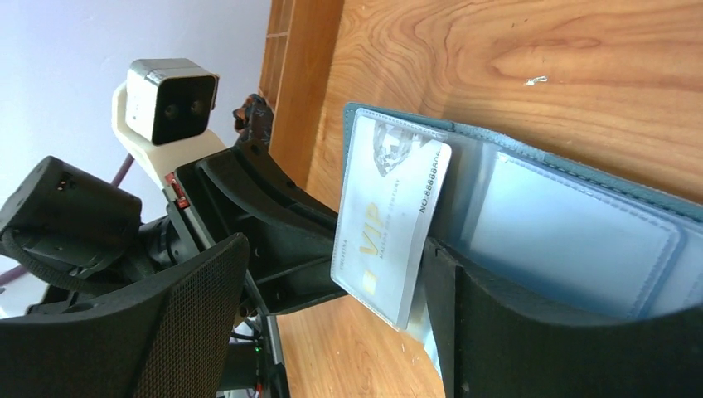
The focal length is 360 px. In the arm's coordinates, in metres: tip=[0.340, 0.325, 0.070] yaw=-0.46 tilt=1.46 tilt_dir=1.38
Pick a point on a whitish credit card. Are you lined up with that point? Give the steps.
Whitish credit card: at (390, 219)
Going straight down, the gripper lands at: (390, 250)
Gap right in the image ≈ 0.006 m
Gap up in the image ≈ 0.012 m
Image right, in the arm's axes = (cos(yaw), sin(yaw)) = (cos(-0.46), sin(-0.46)) = (0.896, -0.444)
Image up, in the arm's axes = (-sin(yaw), cos(yaw)) = (0.444, 0.896)
Move = gap right · image right + gap up · image up = 0.006 · (0.896, -0.444) + 0.012 · (0.444, 0.896) = (0.011, 0.008) m
Goal = tip + move = (0.340, 0.325) + (0.011, 0.008) = (0.351, 0.333) m
Length of the move = √(0.011² + 0.008²) = 0.014 m
Lined up (within 0.02 m)? 0.014 < 0.02, so yes
